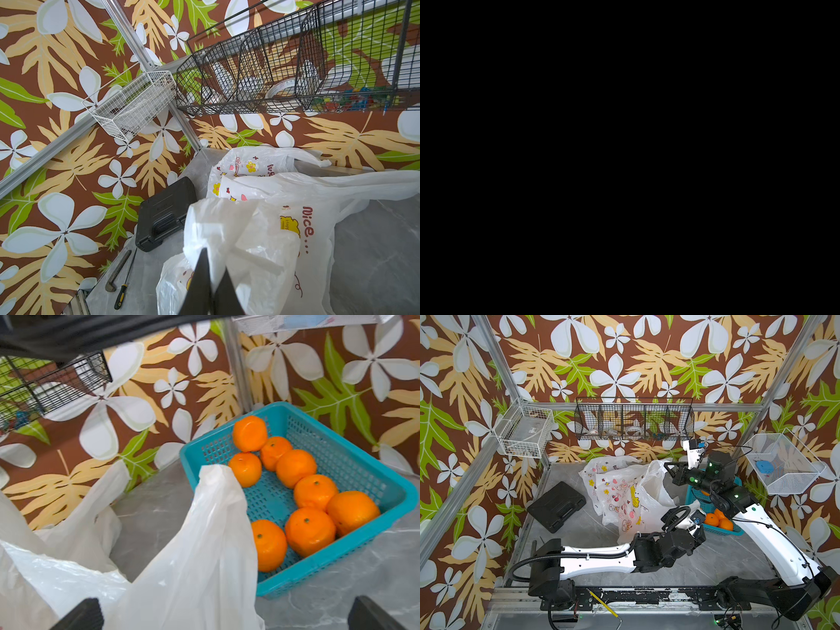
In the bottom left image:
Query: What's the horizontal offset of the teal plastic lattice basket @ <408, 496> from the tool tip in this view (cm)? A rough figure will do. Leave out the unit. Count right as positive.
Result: +23
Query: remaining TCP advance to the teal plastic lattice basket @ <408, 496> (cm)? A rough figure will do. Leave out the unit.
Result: 21
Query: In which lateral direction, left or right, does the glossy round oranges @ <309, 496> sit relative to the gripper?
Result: right
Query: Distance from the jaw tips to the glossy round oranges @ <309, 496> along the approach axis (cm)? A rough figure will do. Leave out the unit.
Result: 30
